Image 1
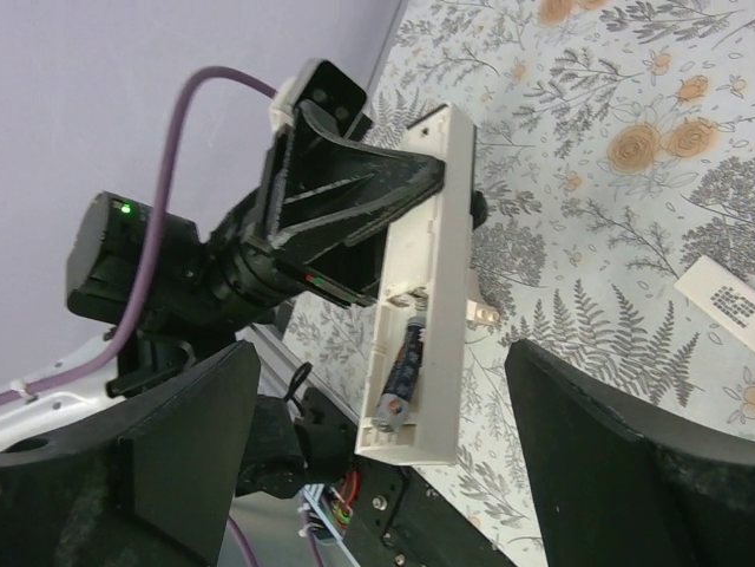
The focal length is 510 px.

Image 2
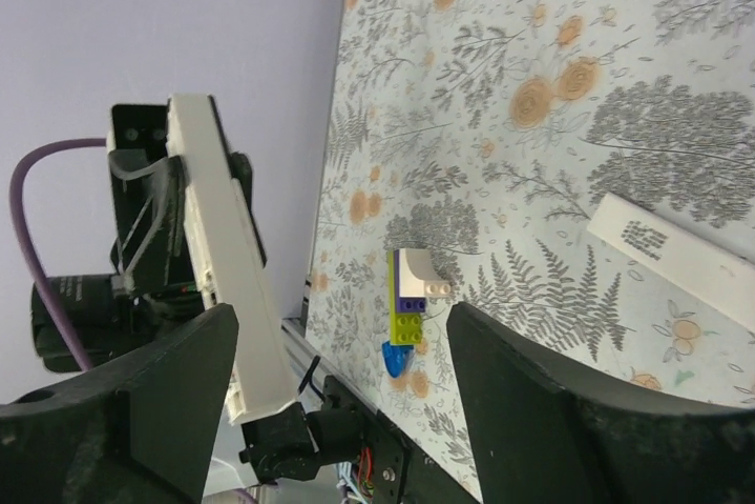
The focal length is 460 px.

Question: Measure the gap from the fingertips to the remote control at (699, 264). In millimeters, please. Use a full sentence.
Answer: The Euclidean distance from the gripper fingertips to the remote control at (699, 264) is 221 mm.

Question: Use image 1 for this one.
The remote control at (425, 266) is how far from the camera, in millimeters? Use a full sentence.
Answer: The distance from the camera to the remote control at (425, 266) is 189 mm.

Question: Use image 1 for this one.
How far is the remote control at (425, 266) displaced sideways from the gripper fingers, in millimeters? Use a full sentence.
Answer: To line the gripper up with the remote control at (425, 266), it needs to move 16 mm right.

